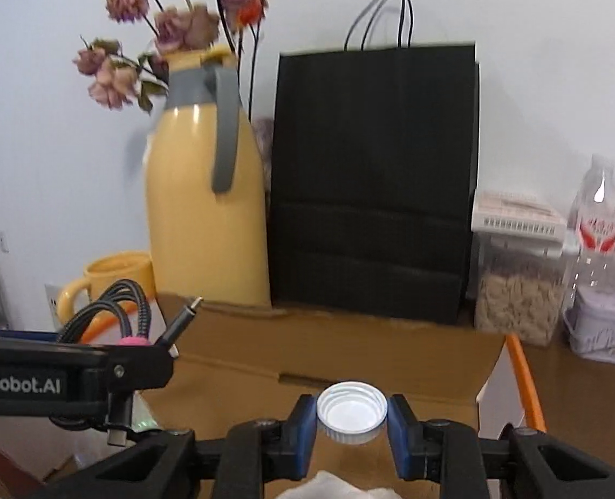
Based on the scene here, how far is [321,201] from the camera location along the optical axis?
495mm

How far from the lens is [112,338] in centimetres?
30.9

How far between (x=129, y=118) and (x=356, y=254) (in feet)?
1.982

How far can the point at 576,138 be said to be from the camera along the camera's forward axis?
422 mm

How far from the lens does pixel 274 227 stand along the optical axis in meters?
0.527

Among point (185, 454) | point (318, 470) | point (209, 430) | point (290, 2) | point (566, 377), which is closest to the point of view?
point (185, 454)

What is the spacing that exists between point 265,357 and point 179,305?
96 millimetres

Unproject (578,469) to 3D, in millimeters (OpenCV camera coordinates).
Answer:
(55, 44, 59)

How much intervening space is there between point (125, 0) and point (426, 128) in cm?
46.7

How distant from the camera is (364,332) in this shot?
31.0 cm

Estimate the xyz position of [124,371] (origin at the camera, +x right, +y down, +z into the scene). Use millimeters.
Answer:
(-69, 43, 133)

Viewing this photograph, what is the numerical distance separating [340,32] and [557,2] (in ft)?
1.019

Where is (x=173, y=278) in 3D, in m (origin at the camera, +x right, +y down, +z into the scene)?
(-0.148, 0.029, 0.426)

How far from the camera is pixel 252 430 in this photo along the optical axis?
0.088m

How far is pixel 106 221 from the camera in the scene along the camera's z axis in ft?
2.878

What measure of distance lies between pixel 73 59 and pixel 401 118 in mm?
894

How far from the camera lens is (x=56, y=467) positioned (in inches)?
8.92

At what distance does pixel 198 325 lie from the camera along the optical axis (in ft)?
1.191

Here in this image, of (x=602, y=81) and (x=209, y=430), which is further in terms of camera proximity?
(x=602, y=81)

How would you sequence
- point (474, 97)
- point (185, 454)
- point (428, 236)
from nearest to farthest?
point (185, 454) → point (474, 97) → point (428, 236)

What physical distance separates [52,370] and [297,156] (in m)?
0.434

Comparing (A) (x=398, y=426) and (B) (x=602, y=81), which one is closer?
(A) (x=398, y=426)

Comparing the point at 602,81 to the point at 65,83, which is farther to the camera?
the point at 65,83
